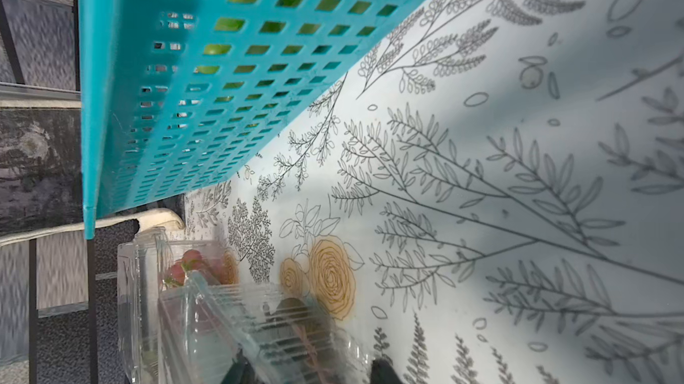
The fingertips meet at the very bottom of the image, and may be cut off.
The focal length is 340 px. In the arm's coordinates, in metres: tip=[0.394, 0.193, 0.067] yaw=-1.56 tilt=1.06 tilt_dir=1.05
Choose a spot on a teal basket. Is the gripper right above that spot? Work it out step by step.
Teal basket: pixel (215, 46)
Going straight down, the gripper lands at: (436, 334)
Gap right in the picture: about -0.020 m
Gap up in the picture: about 0.090 m
Picture right, in the arm's axes = (cos(yaw), sin(yaw)) = (cos(-1.56), sin(-1.56)) = (0.011, -1.000)
Picture up, in the arm's axes = (-sin(yaw), cos(yaw)) = (1.000, 0.011)
Move = gap right * picture right + gap up * picture up = -0.020 * (0.011, -1.000) + 0.090 * (1.000, 0.011) = (0.090, 0.021) m
Target = tip + move = (0.394, 0.193) + (0.090, 0.021) = (0.484, 0.214) m
Distance to move = sqrt(0.090^2 + 0.021^2) = 0.092 m
Lined up (within 0.02 m)? 0.092 >= 0.02, so no
